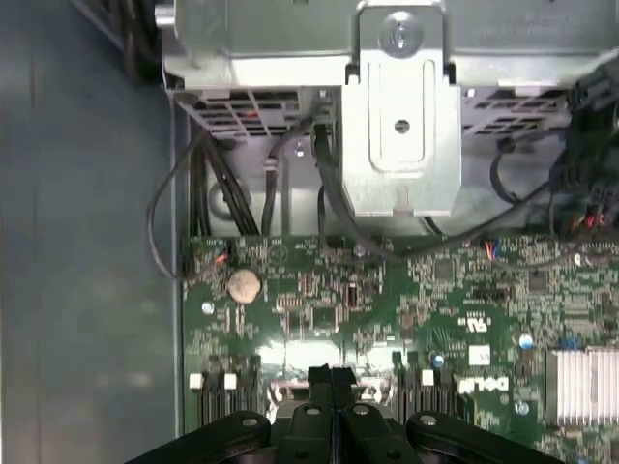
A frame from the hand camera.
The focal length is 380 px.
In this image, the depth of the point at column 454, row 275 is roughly 0.238 meters.
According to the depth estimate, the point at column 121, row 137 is 0.174 meters from the camera.
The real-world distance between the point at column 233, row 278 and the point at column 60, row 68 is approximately 0.138 meters.
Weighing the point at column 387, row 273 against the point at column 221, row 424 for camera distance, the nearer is the point at column 221, row 424.
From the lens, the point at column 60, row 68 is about 0.134 meters away.
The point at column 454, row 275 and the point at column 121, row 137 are 0.200 meters apart.
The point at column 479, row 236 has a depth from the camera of 0.230 meters.
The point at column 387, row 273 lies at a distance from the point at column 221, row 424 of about 0.157 meters.
